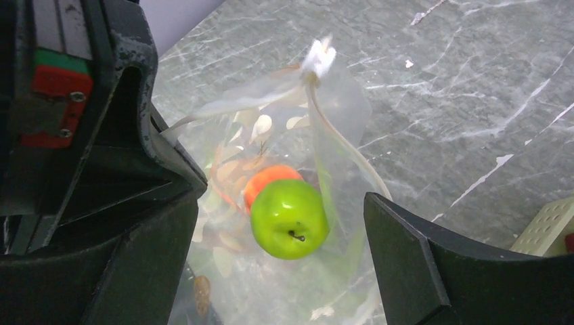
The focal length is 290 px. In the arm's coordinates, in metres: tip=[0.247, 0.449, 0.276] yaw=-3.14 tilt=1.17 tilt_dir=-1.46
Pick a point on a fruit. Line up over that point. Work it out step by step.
Fruit: at (290, 225)
Where the gripper would land: (325, 221)
Error right in the image ≈ -0.031 m
Error up in the image ≈ -0.003 m
Image right, in the arm's axes = (cos(yaw), sin(yaw)) = (cos(-3.14), sin(-3.14)) = (-1.000, -0.002)
Image up, in the arm's axes = (-sin(yaw), cos(yaw)) = (0.002, -1.000)
Move = error right * image right + error up * image up = -0.031 * (-1.000, -0.002) + (-0.003) * (0.002, -1.000) = (0.031, 0.003) m
Target = tip + move = (0.247, 0.449) + (0.031, 0.003) = (0.278, 0.452) m
Length of the move = sqrt(0.031^2 + 0.003^2) = 0.031 m
Already lined up (within 0.02 m)? 0.031 >= 0.02, so no
